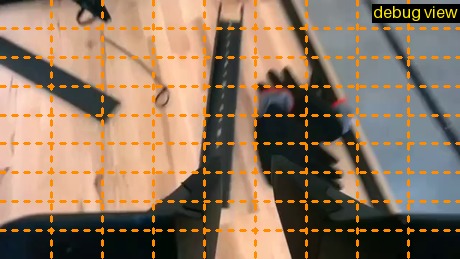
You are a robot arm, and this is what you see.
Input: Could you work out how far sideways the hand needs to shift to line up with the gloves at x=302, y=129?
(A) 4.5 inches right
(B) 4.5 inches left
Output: (A) 4.5 inches right
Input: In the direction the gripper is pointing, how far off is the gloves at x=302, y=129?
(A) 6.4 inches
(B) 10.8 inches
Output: (B) 10.8 inches
